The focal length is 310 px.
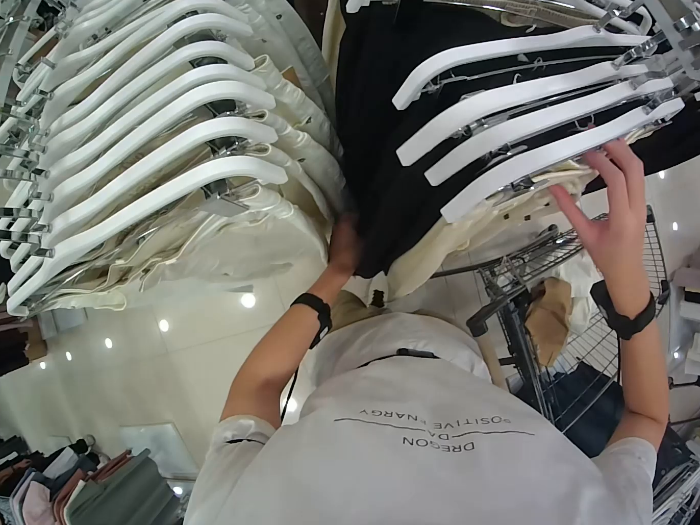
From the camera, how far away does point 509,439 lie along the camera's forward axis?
0.737 feet

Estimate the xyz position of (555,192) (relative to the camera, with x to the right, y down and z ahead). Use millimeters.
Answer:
(206, -72, 261)

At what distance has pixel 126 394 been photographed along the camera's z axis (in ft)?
6.025

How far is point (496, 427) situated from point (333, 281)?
0.369 meters

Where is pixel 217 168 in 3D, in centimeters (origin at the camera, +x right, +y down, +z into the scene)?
(-8.0, -5.7, 17.1)

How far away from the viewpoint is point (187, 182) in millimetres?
168

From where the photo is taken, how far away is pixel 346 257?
0.589 m

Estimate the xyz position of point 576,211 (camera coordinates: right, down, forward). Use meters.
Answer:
(0.227, -0.053, 0.252)

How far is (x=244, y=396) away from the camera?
37.2 cm

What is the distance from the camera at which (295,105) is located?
0.931ft

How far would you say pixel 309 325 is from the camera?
500 mm

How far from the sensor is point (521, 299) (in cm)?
88.7

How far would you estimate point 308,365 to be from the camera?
57.2cm
